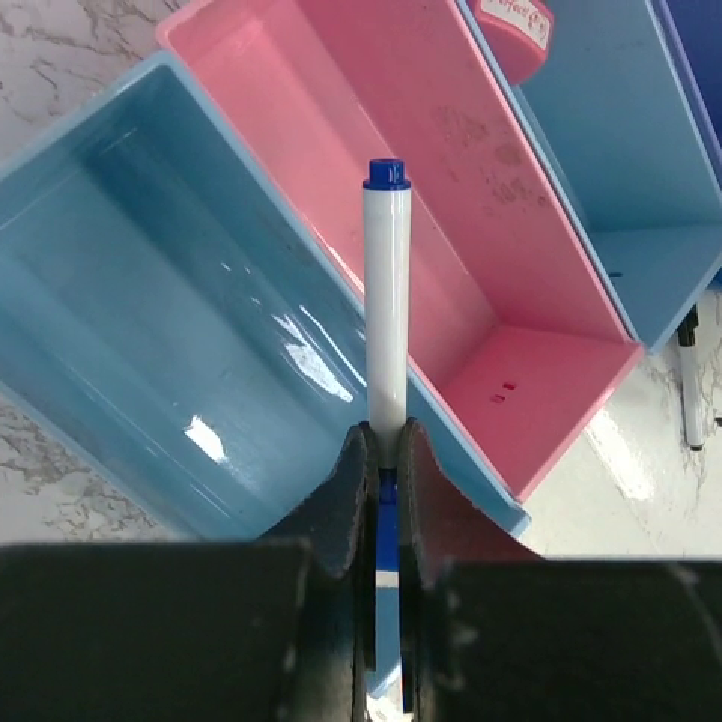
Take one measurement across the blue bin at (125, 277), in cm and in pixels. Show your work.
True span ≈ 7.3 cm
Edges: (37, 420), (300, 222)
Span in pixels = √((300 - 37)² + (420 - 222)²) = 329 px
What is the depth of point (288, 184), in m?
0.213
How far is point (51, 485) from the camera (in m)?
0.191
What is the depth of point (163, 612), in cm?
3.2
